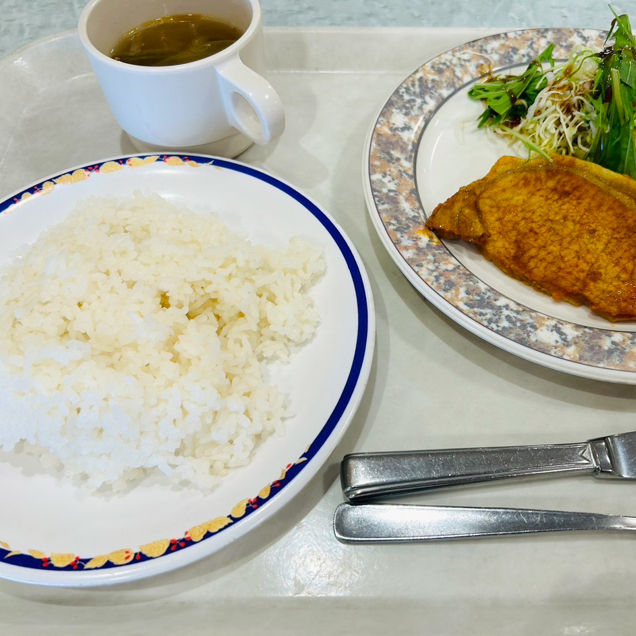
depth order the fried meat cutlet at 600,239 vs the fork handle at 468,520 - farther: fried meat cutlet
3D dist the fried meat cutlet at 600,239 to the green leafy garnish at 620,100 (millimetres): 98
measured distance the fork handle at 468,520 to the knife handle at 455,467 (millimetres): 21
